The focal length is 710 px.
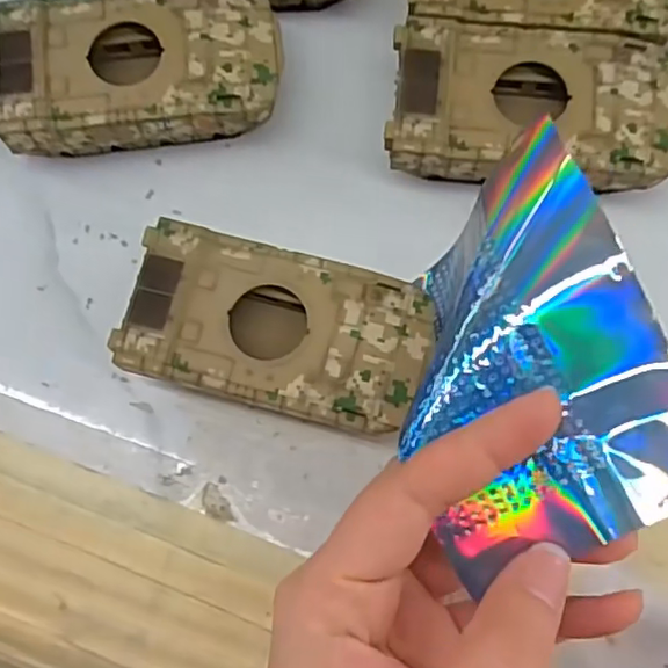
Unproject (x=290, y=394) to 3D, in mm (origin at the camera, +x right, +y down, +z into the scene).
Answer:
(-13, 19, 219)

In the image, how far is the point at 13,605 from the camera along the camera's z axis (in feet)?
0.723

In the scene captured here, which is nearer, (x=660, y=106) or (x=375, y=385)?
(x=375, y=385)

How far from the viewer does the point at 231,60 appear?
10.09 inches

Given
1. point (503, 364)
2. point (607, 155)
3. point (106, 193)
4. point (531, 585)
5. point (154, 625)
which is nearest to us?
point (531, 585)

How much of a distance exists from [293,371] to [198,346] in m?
0.031

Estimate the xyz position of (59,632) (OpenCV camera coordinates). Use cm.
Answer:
(-8.8, 9.5, 21.7)

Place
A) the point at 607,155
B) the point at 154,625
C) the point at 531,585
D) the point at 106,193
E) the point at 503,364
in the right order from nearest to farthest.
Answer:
the point at 531,585 → the point at 503,364 → the point at 154,625 → the point at 607,155 → the point at 106,193

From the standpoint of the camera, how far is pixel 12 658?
0.222m

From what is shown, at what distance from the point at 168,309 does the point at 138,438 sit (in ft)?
0.155

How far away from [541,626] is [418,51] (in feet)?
0.612

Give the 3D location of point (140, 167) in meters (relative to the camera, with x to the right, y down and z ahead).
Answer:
(-0.070, -0.059, 0.270)

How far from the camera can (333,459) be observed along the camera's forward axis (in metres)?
0.237

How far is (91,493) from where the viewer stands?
0.765ft

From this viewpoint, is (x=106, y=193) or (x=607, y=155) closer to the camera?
(x=607, y=155)

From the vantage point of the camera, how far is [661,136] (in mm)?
242

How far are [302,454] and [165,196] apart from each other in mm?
107

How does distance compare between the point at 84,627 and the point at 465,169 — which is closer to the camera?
the point at 84,627

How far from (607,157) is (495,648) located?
16.3 centimetres

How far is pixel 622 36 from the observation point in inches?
9.90

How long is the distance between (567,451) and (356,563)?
2.46 inches

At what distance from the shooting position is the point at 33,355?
0.823ft

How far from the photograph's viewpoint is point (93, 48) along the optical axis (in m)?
0.259
